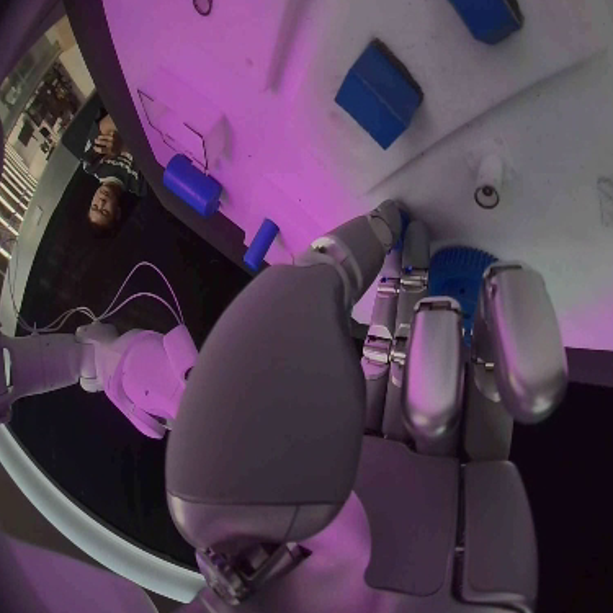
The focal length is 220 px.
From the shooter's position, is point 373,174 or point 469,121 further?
point 373,174

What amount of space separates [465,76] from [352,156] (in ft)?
0.198

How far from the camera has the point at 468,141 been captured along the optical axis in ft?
0.193

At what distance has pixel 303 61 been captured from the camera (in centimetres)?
7.1

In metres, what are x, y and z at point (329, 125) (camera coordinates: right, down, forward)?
(0.008, -0.065, 0.087)

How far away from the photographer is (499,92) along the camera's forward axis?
0.035 metres

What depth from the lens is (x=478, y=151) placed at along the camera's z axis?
59 mm

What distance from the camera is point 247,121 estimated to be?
0.120 m

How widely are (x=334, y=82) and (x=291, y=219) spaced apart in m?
0.122

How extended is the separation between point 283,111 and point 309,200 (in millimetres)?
60

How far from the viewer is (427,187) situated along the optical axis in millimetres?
89

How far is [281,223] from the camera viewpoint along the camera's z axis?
0.648 feet

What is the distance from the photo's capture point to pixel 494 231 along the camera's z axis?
0.081 meters

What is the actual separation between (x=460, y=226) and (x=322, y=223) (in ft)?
0.332

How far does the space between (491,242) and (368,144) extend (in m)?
0.076

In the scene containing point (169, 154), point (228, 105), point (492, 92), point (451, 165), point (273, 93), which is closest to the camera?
point (492, 92)

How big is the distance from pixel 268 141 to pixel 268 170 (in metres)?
0.027

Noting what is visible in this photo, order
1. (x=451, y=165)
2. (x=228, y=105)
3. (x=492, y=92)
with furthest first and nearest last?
(x=228, y=105)
(x=451, y=165)
(x=492, y=92)

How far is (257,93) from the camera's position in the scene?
0.320 feet

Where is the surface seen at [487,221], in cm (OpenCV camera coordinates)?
(8.5, -3.3, 8.0)

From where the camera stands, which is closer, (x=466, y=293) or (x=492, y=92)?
(x=492, y=92)

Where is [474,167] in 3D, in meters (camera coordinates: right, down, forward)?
(0.065, -0.045, 0.065)

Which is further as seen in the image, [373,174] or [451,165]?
[373,174]
